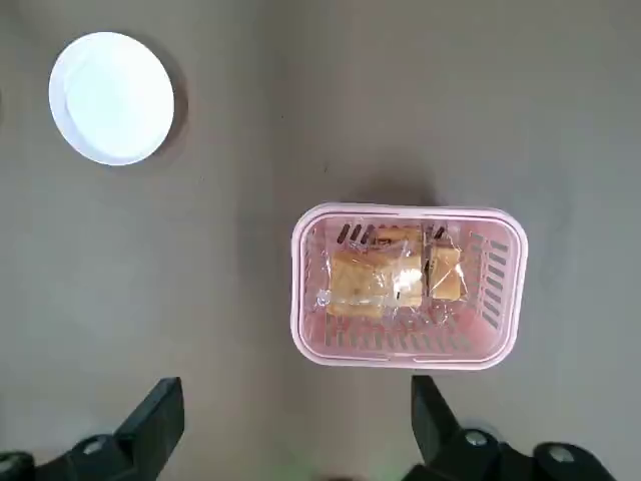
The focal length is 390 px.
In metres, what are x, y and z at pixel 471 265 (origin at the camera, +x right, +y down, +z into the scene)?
(0.209, 0.032, 0.541)

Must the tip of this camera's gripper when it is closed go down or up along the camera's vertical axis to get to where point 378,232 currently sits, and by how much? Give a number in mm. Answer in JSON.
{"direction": "up", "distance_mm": 68}

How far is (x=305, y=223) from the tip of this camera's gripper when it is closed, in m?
0.302

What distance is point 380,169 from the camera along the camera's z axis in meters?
0.586

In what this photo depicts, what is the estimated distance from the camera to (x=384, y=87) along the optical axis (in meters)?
0.563

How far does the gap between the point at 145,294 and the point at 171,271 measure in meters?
0.060

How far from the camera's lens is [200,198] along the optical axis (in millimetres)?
601

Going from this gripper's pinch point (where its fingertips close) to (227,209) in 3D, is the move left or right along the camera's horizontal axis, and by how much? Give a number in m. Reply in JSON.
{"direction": "left", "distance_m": 0.137}

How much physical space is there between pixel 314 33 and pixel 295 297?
0.376m

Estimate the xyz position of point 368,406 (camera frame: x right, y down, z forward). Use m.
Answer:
(0.079, 0.279, 0.658)

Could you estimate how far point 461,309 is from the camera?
0.555 meters

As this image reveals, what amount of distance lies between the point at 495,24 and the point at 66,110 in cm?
63.8

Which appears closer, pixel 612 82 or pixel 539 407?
pixel 612 82

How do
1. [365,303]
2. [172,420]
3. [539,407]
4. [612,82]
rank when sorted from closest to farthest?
[172,420] < [365,303] < [612,82] < [539,407]

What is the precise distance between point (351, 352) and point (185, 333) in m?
0.301

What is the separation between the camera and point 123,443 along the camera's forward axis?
0.344 feet

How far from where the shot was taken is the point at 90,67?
0.566 meters

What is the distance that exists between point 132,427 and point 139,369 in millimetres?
628

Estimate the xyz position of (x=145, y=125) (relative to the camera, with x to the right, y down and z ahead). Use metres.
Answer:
(-0.264, -0.175, 0.578)

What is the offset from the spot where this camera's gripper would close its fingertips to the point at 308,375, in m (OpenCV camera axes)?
(-0.013, 0.169, 0.495)

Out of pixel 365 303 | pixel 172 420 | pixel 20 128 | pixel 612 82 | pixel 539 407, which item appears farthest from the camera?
pixel 539 407

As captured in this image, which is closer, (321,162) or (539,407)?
(321,162)

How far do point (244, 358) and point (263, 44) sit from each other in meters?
0.490

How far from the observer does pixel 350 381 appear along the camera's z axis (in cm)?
65.0

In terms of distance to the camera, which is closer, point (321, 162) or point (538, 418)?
point (321, 162)

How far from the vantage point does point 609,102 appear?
0.558m

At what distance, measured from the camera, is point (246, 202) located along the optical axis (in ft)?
1.969
